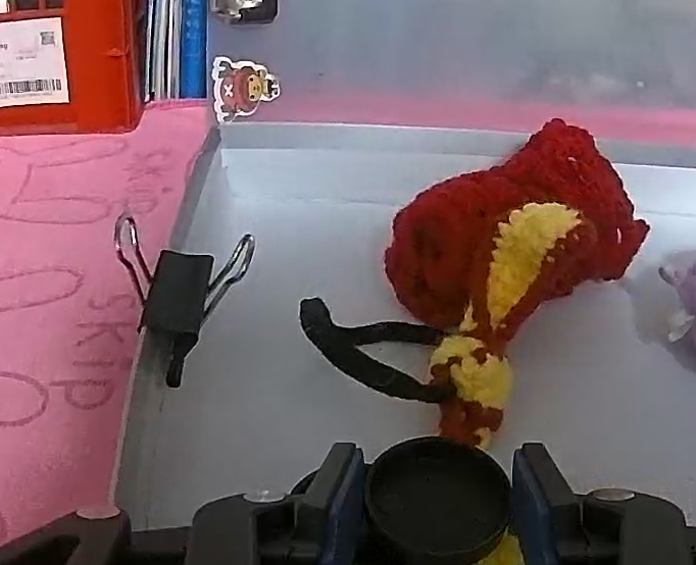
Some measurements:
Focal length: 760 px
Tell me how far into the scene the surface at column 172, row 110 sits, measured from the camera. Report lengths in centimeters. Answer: 37.4
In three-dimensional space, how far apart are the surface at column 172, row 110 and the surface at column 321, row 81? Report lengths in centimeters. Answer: 8.2
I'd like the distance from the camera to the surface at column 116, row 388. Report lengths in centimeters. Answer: 21.5
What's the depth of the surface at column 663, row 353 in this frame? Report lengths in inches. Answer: 9.2
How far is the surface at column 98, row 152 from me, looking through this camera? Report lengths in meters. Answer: 0.337
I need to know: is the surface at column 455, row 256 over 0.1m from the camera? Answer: Yes.
